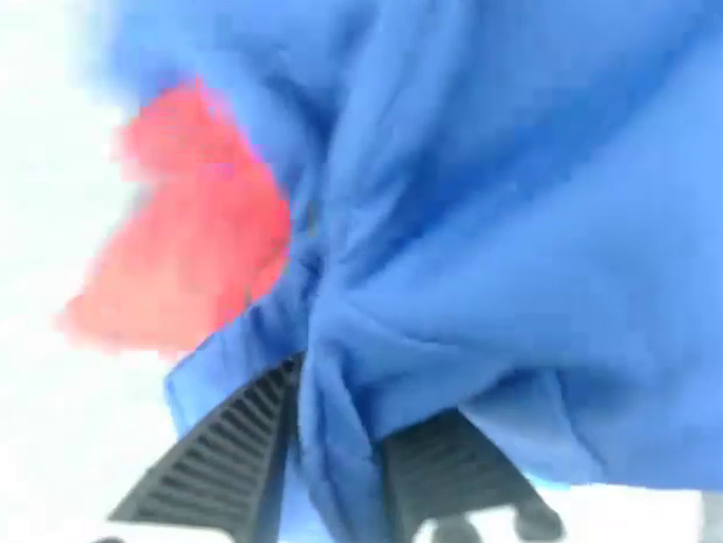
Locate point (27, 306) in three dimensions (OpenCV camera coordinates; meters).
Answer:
(-0.140, 0.015, 0.222)

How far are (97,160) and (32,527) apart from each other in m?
0.175

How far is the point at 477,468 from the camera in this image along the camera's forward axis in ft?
0.295

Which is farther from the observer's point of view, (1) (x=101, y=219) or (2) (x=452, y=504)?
(1) (x=101, y=219)

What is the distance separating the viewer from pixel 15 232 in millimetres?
210

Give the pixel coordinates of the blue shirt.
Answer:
(517, 241)

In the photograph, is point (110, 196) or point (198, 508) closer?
point (198, 508)

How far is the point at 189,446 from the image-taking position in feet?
0.311

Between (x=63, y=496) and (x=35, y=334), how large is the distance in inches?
3.09

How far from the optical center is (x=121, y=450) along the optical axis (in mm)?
224

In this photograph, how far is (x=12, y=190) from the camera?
0.205m

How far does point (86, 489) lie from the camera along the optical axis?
23.3cm

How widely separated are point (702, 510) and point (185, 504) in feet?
0.797

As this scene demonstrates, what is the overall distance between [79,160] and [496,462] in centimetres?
18.7

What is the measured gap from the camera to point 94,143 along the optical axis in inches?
7.91

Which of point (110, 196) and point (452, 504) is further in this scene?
point (110, 196)

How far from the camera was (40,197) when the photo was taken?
0.206 meters

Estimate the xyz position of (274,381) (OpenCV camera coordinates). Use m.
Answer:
(-0.019, 0.024, 0.117)
